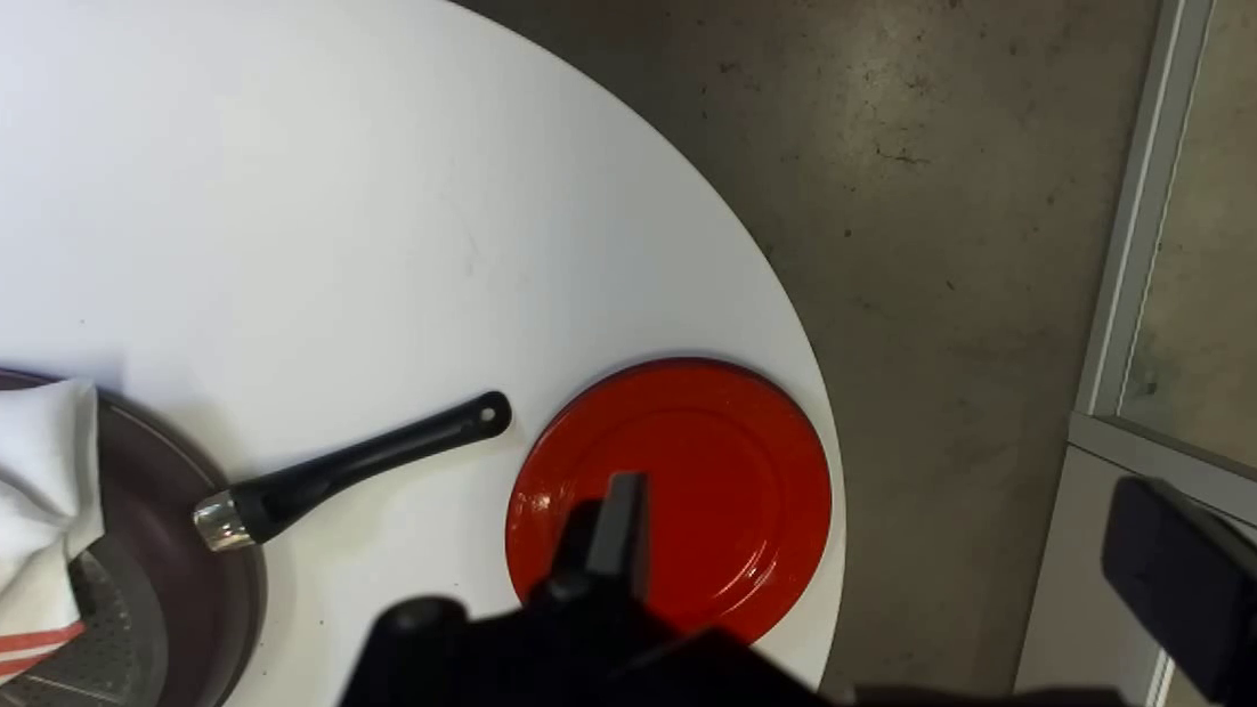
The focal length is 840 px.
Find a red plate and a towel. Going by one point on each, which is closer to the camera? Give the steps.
Red plate: at (688, 420), depth ≈ 58.5 cm
Towel: at (45, 509), depth ≈ 45.3 cm
Comparison: 45.3 < 58.5
Answer: towel
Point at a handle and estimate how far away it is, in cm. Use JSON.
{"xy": [277, 497], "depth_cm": 53.1}
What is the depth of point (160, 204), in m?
0.517
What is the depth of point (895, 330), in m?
1.420
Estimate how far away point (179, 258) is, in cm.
52.6
